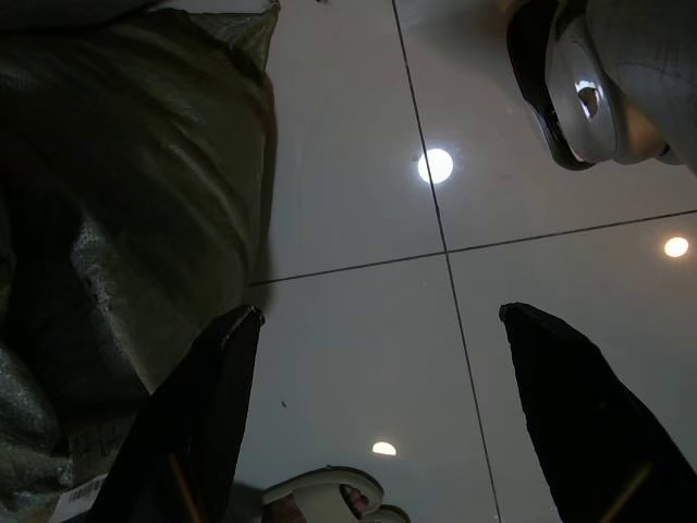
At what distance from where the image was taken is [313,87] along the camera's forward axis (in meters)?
0.585

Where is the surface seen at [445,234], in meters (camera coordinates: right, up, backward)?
(0.137, 0.033, -0.631)

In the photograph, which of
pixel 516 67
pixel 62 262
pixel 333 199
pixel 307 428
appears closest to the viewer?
pixel 62 262

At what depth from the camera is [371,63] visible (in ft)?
1.830

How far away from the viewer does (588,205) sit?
0.576 meters

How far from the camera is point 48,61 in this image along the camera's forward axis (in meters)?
0.431

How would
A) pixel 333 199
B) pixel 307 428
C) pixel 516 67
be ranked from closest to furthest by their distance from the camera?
pixel 516 67 < pixel 333 199 < pixel 307 428

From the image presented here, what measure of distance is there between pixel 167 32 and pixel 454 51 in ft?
1.139

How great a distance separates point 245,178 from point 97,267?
0.225 metres

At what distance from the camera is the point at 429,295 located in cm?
67.4

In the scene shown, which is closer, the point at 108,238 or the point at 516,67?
the point at 108,238

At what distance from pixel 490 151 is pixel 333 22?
25.7 cm

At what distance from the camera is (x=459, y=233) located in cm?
62.6

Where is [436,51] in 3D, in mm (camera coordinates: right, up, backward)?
(105, 252, -538)

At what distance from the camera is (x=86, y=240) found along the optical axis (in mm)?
376

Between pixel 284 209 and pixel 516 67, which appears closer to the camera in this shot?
pixel 516 67

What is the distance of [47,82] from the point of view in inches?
16.48

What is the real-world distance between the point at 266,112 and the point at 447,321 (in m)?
0.406

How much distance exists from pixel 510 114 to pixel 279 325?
48.2 centimetres

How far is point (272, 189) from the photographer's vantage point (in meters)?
0.656

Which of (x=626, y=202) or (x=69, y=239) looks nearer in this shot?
(x=69, y=239)

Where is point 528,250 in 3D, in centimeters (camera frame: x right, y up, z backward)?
(25.1, 1.1, -61.7)

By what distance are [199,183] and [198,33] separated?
209 millimetres
